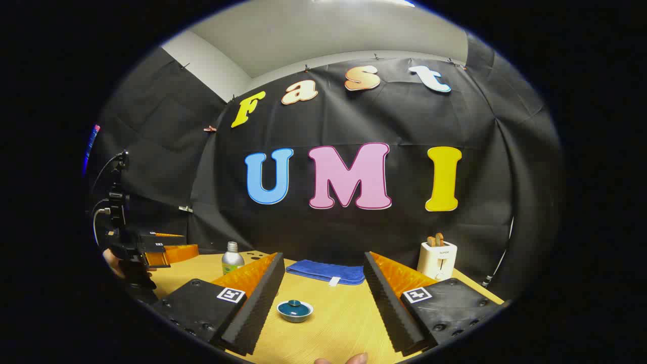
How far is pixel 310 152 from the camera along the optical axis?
2.638ft

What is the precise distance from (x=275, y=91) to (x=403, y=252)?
4.802 ft

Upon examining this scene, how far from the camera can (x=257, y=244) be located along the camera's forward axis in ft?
2.893

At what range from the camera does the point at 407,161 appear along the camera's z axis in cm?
61.9

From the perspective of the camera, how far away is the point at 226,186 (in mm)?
991

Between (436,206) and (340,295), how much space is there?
52.8cm

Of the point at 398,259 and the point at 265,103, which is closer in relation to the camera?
the point at 398,259

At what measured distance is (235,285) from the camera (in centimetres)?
7.2

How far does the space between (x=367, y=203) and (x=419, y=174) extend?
0.867 feet

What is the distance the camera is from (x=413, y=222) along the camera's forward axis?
589 millimetres

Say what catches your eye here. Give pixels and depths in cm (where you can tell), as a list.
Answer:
- table [343,323]
- small teacup [295,309]
- folded blue cloth [325,272]: 61.8 cm
- white toaster [436,258]: 38.9 cm
- bottle [232,259]: 33.0 cm

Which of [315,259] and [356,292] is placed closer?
[356,292]

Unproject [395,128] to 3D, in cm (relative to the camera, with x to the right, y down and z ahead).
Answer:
(32.7, -30.5, 66.4)

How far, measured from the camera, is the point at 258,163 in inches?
35.96

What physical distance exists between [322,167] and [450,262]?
0.708m

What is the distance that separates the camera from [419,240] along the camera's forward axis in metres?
0.572

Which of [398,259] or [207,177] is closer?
[398,259]

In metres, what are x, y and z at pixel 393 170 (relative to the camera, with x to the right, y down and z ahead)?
(0.290, -0.077, 0.640)
